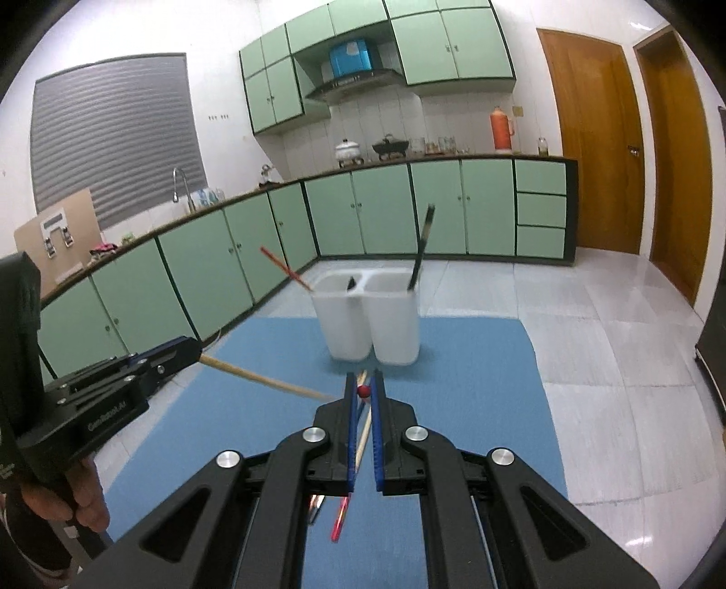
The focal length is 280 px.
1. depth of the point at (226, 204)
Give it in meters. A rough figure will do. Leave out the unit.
1.53
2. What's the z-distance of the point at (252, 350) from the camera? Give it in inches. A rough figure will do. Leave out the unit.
20
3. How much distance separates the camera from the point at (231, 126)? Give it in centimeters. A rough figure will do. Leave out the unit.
196
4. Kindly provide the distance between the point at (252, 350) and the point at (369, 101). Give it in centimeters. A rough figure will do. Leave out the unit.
253
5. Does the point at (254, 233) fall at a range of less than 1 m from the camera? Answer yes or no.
no
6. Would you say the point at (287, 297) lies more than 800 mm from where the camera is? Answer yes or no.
yes
